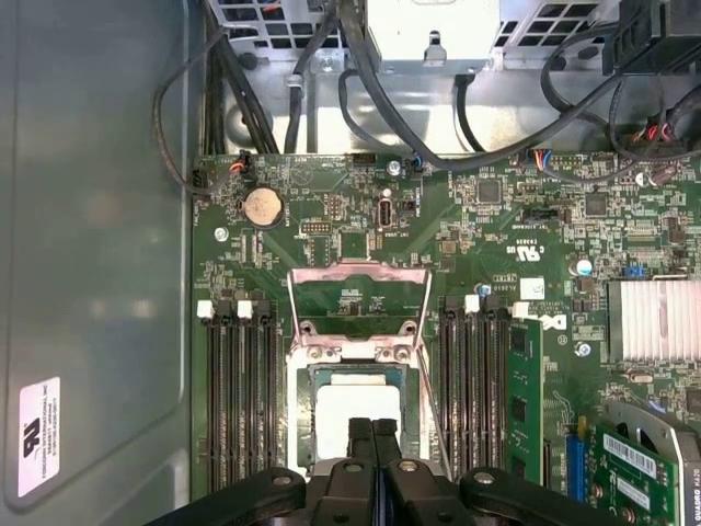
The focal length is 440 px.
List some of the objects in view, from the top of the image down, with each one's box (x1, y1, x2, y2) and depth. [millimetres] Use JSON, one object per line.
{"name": "black cable", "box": [340, 0, 620, 171], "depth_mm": 168}
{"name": "black cable", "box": [284, 3, 337, 153], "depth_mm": 218}
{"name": "black cable", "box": [540, 24, 618, 135], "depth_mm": 225}
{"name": "black cable", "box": [152, 27, 229, 195], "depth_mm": 205}
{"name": "black cable", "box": [338, 69, 414, 159], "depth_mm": 249}
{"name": "black cable", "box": [455, 75, 485, 152], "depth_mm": 244}
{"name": "black cable", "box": [668, 85, 701, 134], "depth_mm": 220}
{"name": "green motherboard", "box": [192, 153, 701, 517], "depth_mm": 226}
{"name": "silver heat sink", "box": [608, 279, 701, 362], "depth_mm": 223}
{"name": "black RAM slot", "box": [439, 298, 467, 476], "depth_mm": 228}
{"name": "black RAM slot", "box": [260, 310, 277, 469], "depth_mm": 232}
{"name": "black RAM slot", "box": [481, 312, 508, 469], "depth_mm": 229}
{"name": "black RAM slot", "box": [460, 313, 484, 473], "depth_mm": 230}
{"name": "black RAM slot", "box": [471, 315, 491, 467], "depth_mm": 229}
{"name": "black RAM slot", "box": [206, 324, 223, 492], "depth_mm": 231}
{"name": "black RAM slot", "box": [221, 324, 240, 487], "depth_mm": 231}

